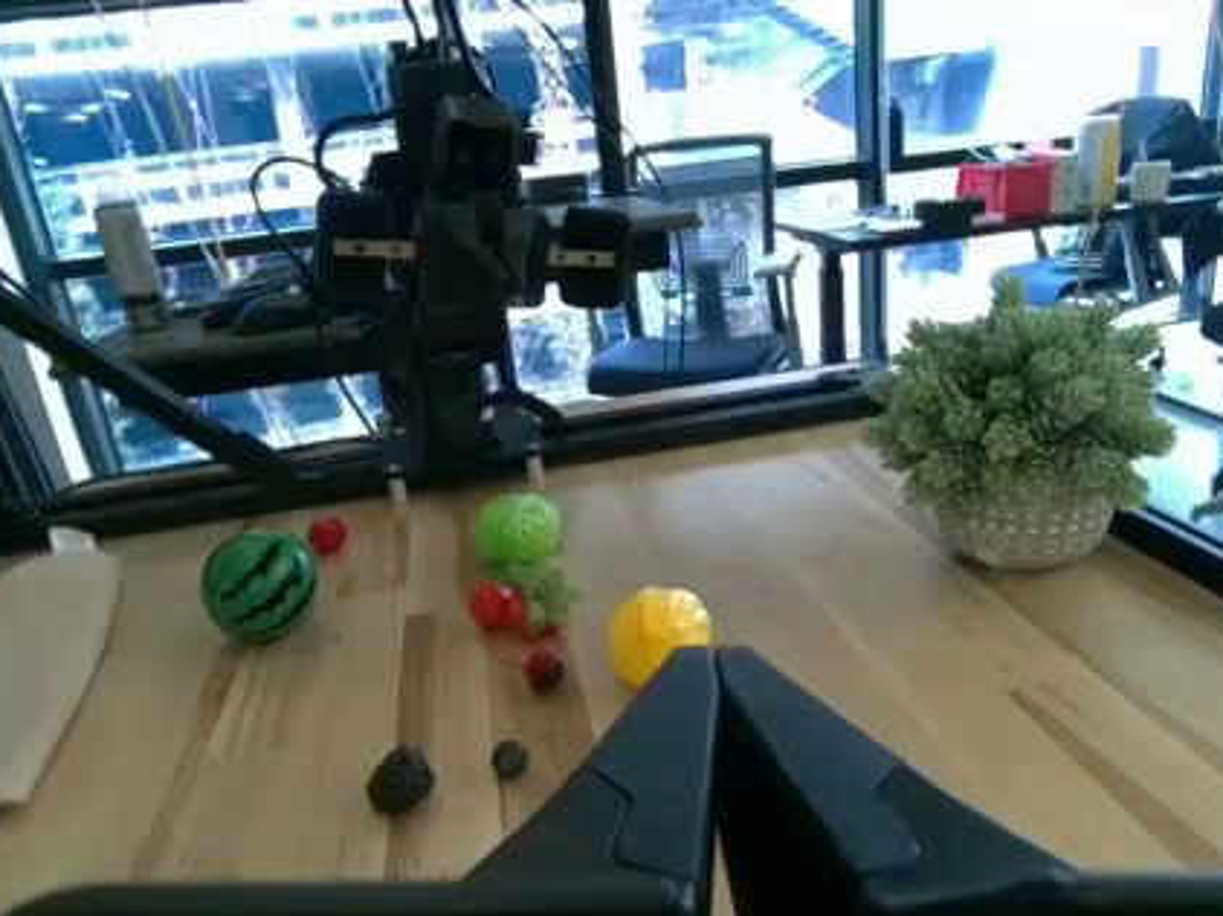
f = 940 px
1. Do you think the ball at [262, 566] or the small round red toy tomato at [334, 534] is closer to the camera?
the ball
